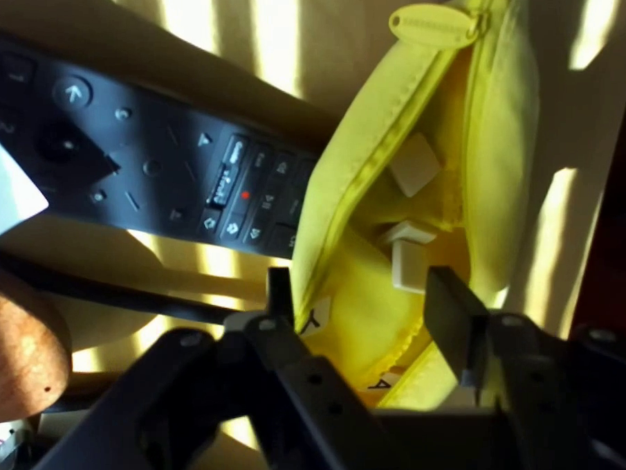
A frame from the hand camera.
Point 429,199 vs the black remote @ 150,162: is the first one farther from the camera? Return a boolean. true
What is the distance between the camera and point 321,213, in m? 0.153 meters
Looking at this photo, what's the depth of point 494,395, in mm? 110 millimeters
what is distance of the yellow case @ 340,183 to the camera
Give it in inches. 5.9 inches
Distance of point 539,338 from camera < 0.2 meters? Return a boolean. true
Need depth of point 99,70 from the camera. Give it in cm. 13.2 centimeters
